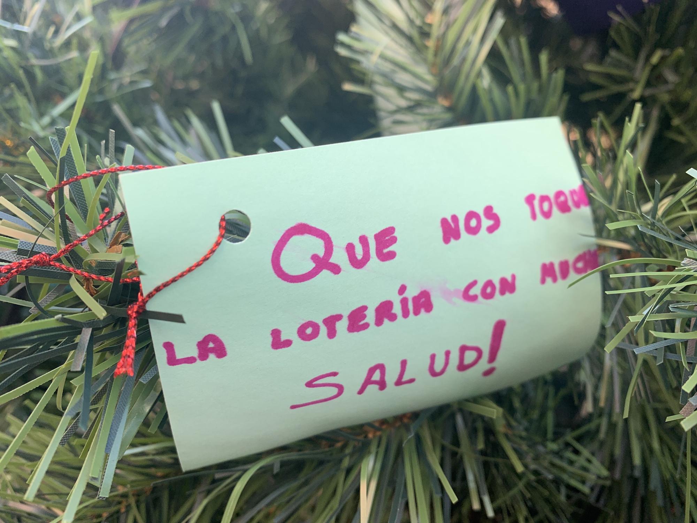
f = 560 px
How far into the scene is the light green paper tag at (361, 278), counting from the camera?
11.3 cm
